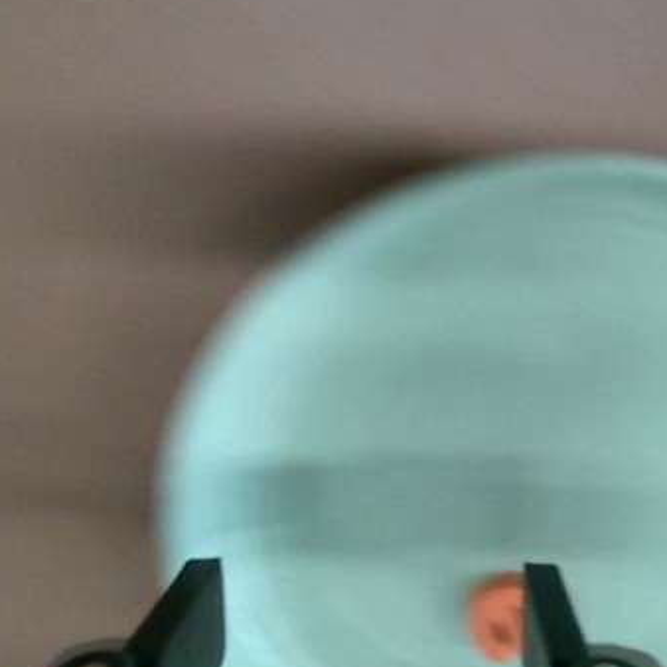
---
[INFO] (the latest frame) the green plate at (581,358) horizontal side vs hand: Right
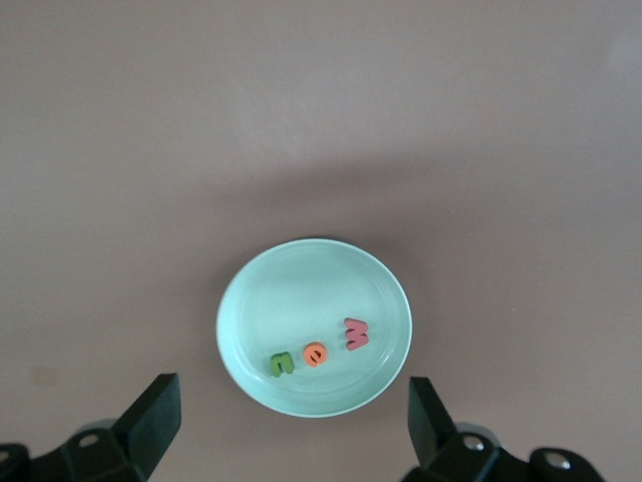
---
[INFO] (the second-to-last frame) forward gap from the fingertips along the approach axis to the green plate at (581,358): 1.7 in
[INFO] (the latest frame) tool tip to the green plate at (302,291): 9.6 in
